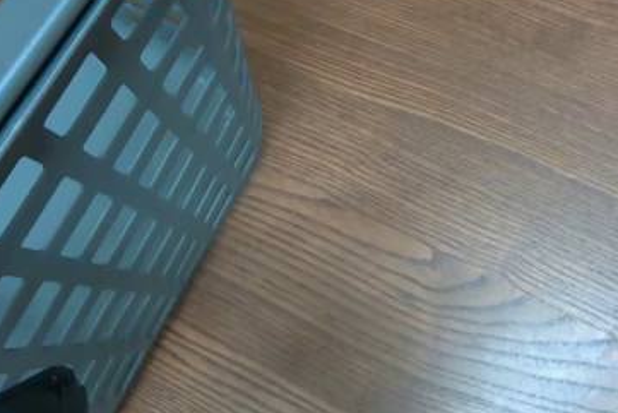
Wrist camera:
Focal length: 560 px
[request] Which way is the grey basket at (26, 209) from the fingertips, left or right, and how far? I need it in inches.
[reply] 4.0 left
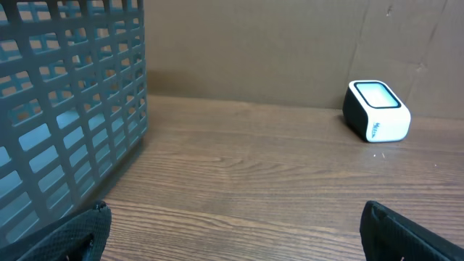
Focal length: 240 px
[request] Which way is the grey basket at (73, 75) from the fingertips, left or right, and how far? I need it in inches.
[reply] 5.9 left
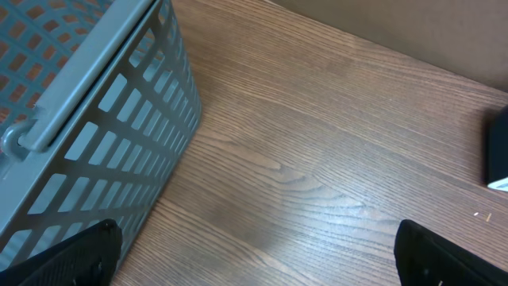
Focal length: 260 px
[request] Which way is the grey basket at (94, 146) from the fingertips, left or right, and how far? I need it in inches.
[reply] 4.1 left
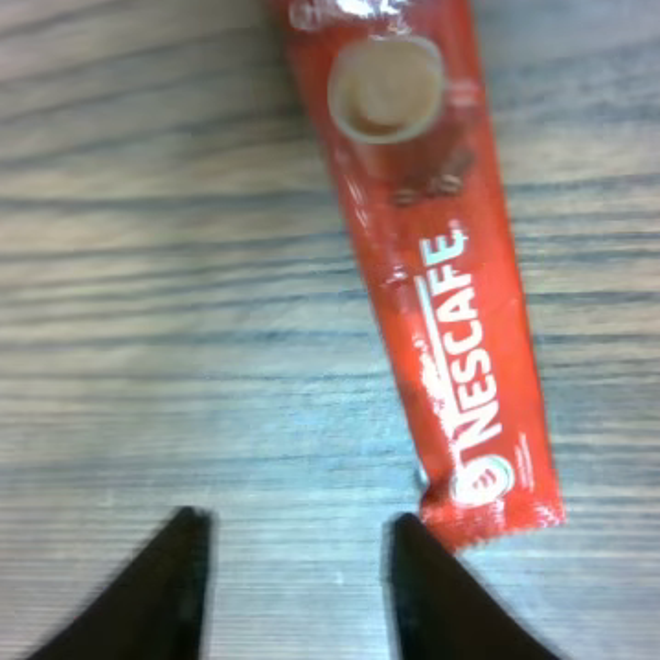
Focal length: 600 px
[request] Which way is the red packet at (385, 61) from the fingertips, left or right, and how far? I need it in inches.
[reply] 0.5 right
